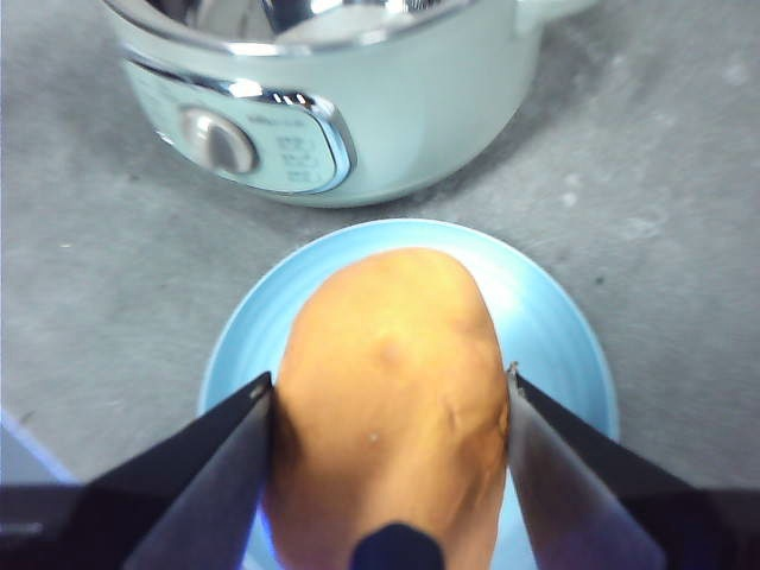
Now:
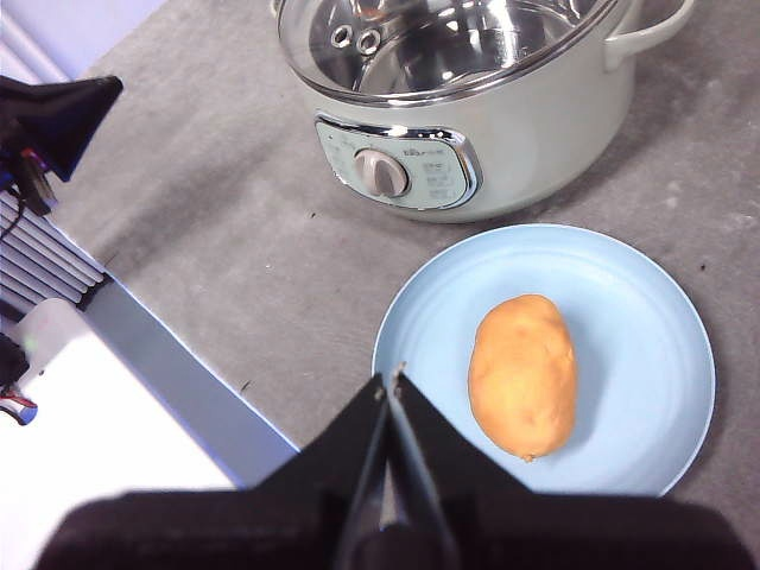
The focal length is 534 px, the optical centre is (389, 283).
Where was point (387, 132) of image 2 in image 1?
[227, 87]
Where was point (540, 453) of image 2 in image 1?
hidden
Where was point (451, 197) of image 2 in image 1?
[316, 182]
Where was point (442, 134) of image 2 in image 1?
[303, 100]
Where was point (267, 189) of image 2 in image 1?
[72, 136]
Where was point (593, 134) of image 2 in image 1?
[492, 113]
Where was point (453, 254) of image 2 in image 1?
[317, 251]
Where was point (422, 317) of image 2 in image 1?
[274, 331]
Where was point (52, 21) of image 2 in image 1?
out of view
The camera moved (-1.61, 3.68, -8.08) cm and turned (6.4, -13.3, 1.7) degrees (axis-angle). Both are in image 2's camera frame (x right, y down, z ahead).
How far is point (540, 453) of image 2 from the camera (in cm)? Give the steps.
Match in image 1: hidden, so can't triangulate
Depth ≈ 28.9 cm
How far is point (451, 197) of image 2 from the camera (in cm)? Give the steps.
Match in image 1: (316, 182)
Lens distortion: small
With the camera's turn undone = (316, 182) rotated by (-6.4, 13.3, -1.7) degrees = (439, 244)
Shift in y = 244 − 197 = 47 px
Pixels from centre = 244 − 283 = -39 px
Depth = (focal length × move down − pixels from centre × move ahead) ÷ shift = (534 × 3.68 − (-39) × (-8.08)) ÷ 47 = (1965.12 − 315.12) ÷ 47 = 1650 ÷ 47 = 35.1 cm
